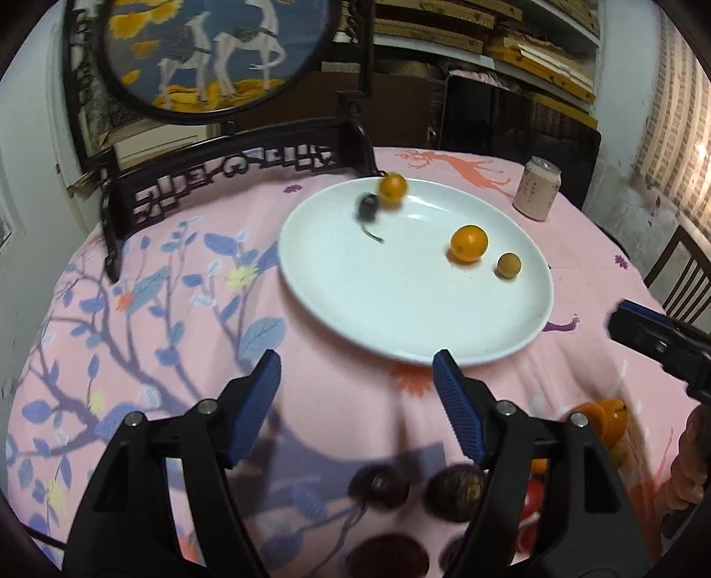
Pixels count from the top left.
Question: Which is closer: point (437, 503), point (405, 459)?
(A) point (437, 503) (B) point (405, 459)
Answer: (A)

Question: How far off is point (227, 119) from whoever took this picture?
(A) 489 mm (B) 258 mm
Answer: (B)

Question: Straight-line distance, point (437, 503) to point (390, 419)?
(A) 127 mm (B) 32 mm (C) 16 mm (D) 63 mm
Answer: (D)

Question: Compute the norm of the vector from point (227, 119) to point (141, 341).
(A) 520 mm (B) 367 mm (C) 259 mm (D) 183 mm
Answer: (C)

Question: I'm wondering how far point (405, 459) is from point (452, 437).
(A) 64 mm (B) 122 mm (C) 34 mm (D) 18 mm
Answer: (C)

